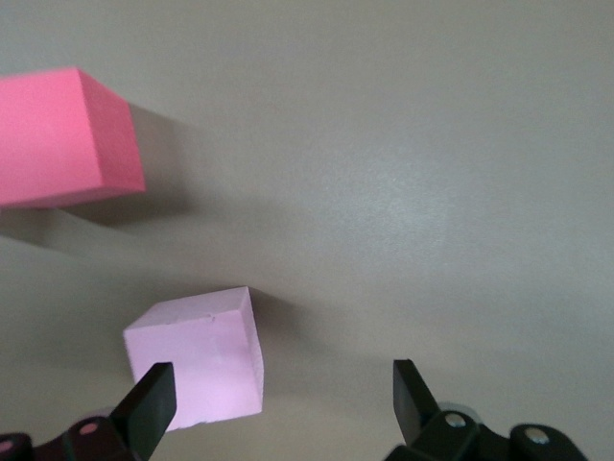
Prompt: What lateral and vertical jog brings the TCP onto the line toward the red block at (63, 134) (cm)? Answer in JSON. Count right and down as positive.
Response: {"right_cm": -11.1, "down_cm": -10.5}

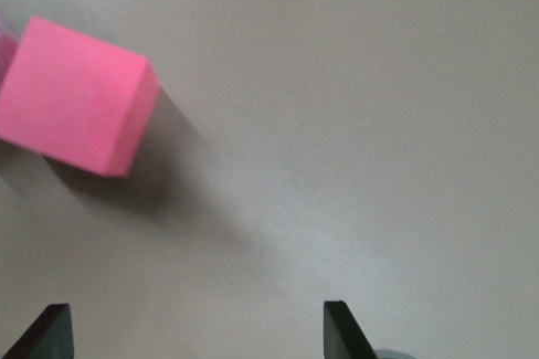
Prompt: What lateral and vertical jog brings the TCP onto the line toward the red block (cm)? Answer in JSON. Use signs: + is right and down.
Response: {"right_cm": -6.1, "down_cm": -8.1}

